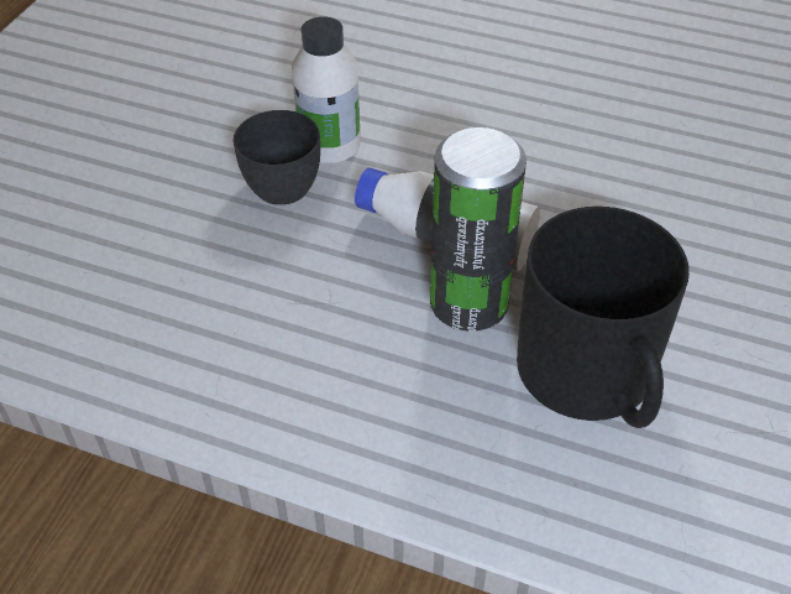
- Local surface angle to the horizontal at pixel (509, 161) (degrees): 1 deg
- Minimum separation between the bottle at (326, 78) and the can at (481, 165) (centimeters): 14.8 centimetres
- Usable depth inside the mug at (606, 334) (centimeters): 9.0 centimetres
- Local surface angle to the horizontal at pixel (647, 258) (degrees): 90 deg
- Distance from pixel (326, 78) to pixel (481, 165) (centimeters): 19.6 centimetres
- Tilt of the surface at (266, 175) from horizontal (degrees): 87 deg
